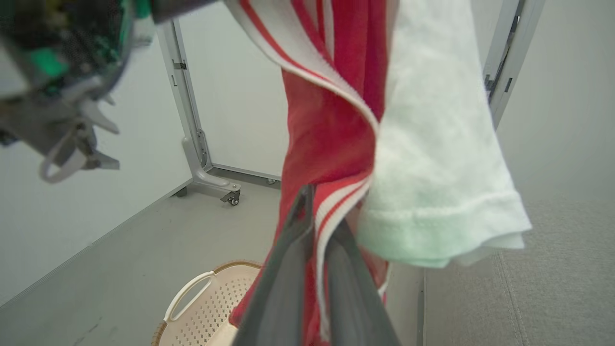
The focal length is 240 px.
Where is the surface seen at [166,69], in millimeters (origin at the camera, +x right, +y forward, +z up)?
(-451, 748, 329)

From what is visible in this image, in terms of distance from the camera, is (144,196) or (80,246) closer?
(80,246)

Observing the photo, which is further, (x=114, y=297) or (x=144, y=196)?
(x=144, y=196)

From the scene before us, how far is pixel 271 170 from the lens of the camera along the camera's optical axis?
3.136 feet

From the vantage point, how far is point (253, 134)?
904 millimetres

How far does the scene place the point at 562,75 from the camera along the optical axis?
0.51 metres

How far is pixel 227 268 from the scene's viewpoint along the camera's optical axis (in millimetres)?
500

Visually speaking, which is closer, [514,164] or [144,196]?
[514,164]

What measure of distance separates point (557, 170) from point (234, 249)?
935mm

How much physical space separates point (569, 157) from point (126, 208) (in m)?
1.25

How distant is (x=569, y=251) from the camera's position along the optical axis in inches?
10.73

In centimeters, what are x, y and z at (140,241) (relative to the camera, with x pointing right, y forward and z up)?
(-54.8, 76.3, -23.2)

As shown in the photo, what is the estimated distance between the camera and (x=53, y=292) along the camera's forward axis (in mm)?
601

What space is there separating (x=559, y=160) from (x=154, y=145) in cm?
117.5

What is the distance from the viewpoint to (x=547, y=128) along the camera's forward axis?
22.34 inches

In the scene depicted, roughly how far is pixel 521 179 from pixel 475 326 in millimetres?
578

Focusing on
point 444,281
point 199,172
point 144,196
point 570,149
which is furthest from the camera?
point 199,172

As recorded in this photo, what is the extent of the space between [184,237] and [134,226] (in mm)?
213

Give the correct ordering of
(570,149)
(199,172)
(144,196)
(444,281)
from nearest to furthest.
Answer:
(444,281) < (570,149) < (144,196) < (199,172)

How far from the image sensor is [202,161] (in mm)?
1036

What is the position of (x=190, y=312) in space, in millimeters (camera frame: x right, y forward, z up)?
(-224, 446, -271)

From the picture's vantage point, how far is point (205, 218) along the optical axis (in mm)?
859

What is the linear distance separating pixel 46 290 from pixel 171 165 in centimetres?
48.1
